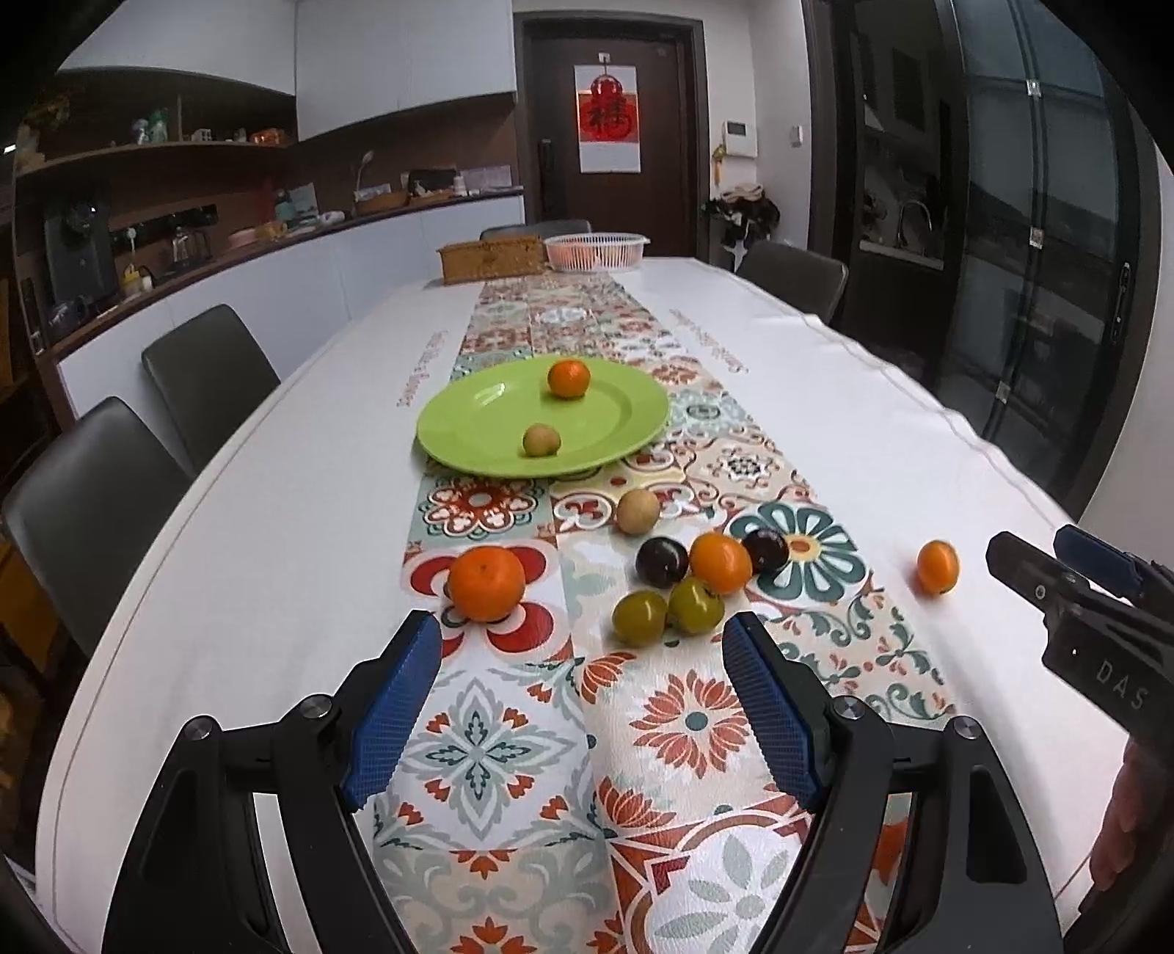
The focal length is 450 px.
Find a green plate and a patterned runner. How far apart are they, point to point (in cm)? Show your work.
Green plate: at (470, 426), depth ≈ 39.1 cm
Patterned runner: at (514, 734), depth ≈ 18.2 cm
Difference in the image plane ≈ 18.4 cm
Depth difference = 39.1 − 18.2 = 20.9 cm
Straight-line distance = √(difference in the image plane² + depth difference²) = √(18.4² + 20.9²) = 27.8 cm
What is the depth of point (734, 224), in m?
1.802
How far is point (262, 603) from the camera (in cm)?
24.2
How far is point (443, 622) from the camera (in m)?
0.234
